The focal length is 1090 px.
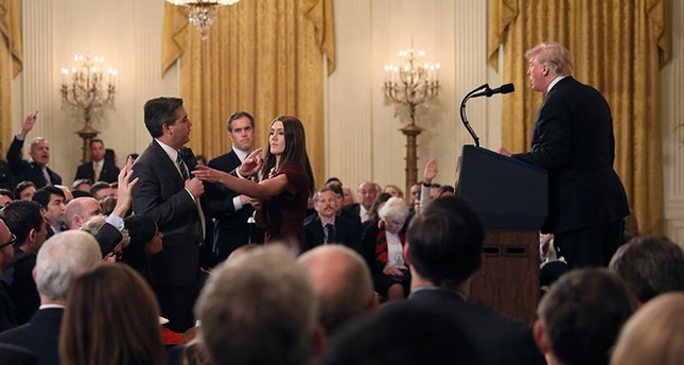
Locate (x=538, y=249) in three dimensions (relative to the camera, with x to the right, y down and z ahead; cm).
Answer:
(96, 33, 533)

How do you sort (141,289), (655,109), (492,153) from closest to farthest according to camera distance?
(141,289) < (492,153) < (655,109)

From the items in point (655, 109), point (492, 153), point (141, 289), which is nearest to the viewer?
point (141, 289)

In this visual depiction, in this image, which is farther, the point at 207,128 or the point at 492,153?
the point at 207,128

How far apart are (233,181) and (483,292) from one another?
4.52 ft

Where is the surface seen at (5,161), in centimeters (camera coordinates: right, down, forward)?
(-363, -22, 1173)

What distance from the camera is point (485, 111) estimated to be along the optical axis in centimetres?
1286

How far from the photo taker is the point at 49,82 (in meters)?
13.3

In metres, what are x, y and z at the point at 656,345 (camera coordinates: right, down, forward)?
(0.47, 0.24, 1.63)

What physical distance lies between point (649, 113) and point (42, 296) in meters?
10.2

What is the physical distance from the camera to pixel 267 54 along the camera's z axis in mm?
13141

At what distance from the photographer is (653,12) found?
488 inches

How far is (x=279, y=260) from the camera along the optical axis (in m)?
1.74

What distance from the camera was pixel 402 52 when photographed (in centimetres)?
1288

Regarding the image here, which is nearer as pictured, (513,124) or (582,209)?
(582,209)

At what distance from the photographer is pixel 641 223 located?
1247 centimetres

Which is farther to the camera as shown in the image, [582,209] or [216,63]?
[216,63]

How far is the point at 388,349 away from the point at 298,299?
28 cm

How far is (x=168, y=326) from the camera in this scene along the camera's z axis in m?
5.66

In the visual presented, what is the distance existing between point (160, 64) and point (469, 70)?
3762 millimetres

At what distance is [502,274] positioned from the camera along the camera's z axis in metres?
5.33

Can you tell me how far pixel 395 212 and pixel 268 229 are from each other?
306 cm

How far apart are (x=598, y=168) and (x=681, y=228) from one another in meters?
7.35
